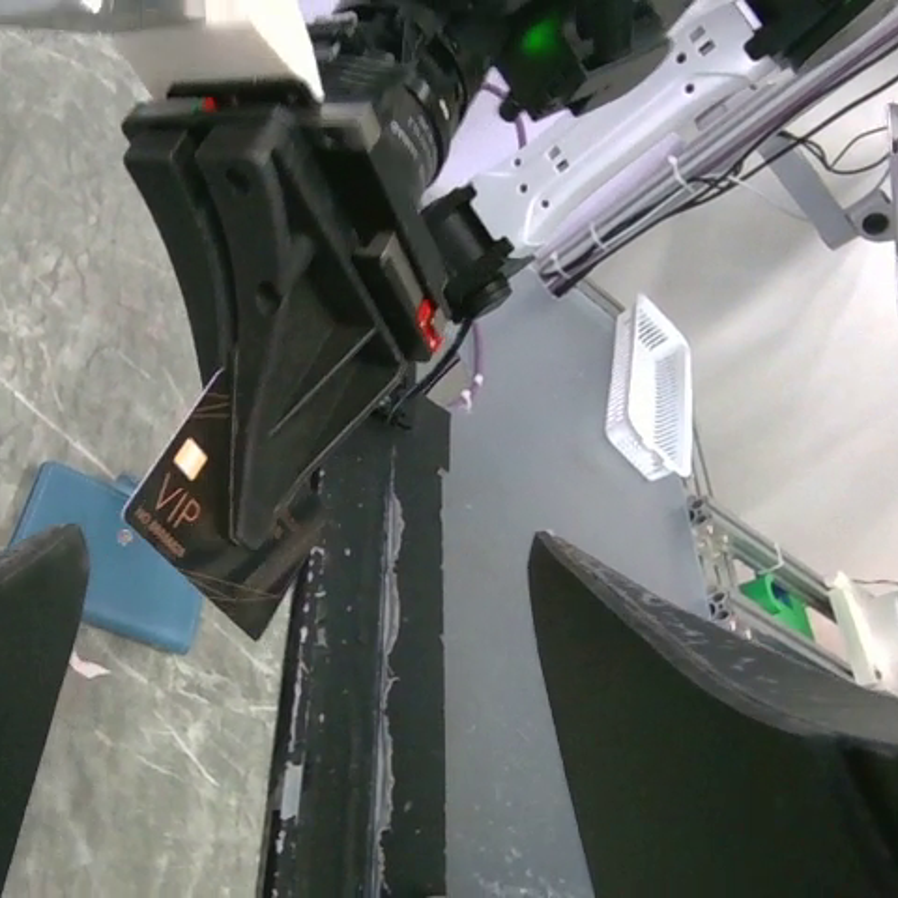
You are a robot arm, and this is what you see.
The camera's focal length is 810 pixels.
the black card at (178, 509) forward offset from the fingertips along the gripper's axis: 5.4cm
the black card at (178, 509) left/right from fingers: Left 4.1cm
